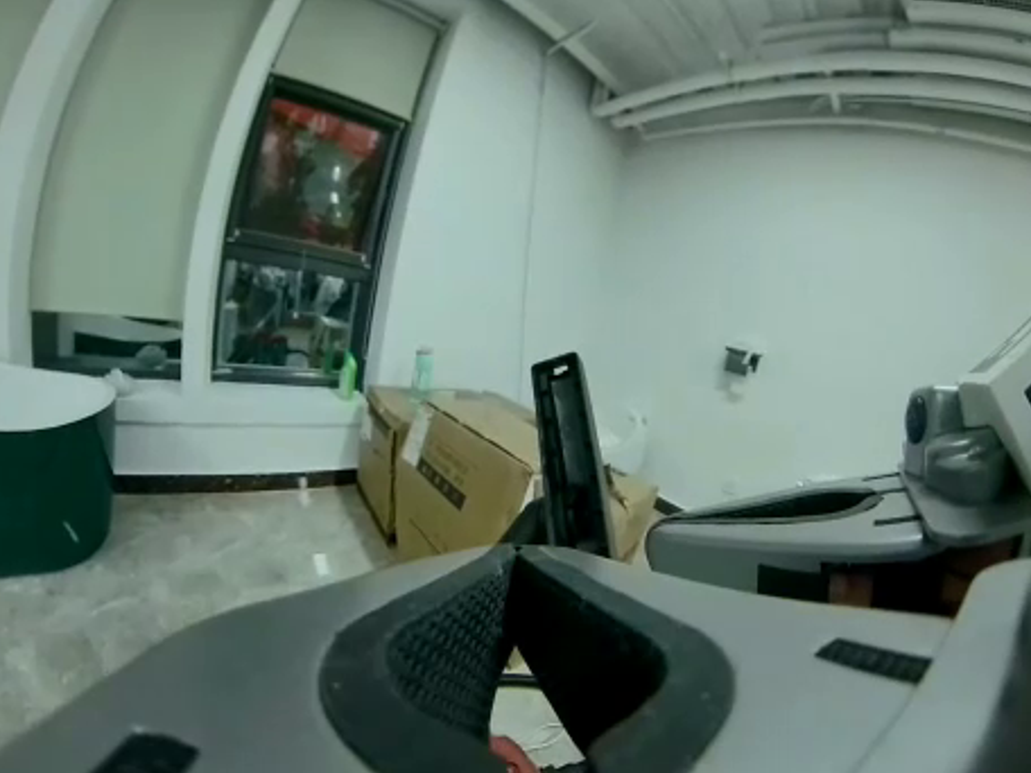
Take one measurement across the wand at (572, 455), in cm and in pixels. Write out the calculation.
Actual span ≈ 4.6 cm
Edge pixels: (541, 458), (599, 453)
Span in pixels = √((599 − 541)² + (458 − 453)²) = 58 px
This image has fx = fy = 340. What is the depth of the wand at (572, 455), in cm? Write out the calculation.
Depth = focal length × actual span / span in pixels = 340 × 4.6 / 58 = 27.0 cm
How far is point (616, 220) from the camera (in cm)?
233.8
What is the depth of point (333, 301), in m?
1.629
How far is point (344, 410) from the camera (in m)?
1.515
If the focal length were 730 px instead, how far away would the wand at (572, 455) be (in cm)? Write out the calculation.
Depth = focal length × actual span / span in pixels = 730 × 4.6 / 58 = 57.9 cm
